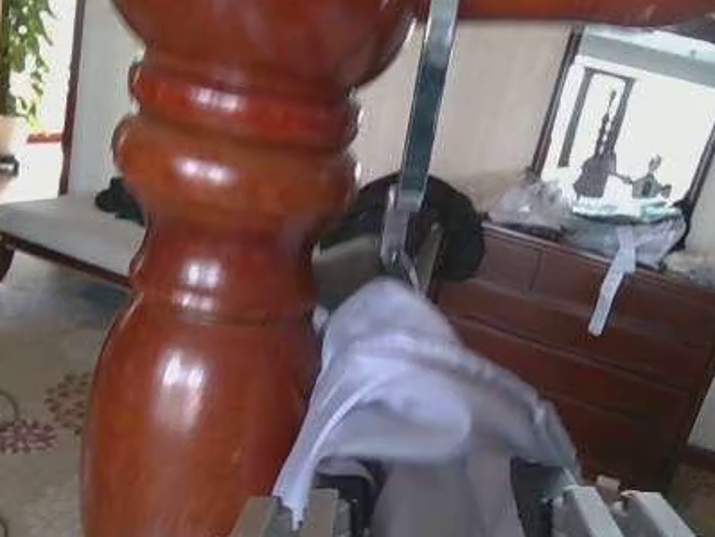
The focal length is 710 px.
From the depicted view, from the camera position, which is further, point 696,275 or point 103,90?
point 103,90

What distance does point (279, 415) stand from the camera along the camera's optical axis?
0.21 meters

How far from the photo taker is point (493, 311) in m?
2.86

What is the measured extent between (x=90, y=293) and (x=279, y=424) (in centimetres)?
356.8

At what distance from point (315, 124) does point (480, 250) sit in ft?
8.71

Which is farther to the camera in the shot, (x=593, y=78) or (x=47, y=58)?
(x=47, y=58)

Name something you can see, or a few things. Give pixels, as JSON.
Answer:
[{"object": "hanger", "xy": [426, 132]}]

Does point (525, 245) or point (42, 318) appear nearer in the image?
point (525, 245)

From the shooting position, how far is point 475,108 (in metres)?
3.21

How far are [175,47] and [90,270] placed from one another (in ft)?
10.59

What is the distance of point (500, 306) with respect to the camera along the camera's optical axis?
9.334 feet

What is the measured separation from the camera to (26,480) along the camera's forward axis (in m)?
2.09

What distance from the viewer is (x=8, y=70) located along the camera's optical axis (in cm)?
503.3

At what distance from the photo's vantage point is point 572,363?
109.60 inches

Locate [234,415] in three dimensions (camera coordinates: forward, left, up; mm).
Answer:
(208, 36, -44)

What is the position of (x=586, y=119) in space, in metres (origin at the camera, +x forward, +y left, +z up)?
(3.023, -0.985, 0.637)

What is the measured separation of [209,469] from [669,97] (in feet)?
10.18

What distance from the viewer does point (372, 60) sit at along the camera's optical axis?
19.0cm
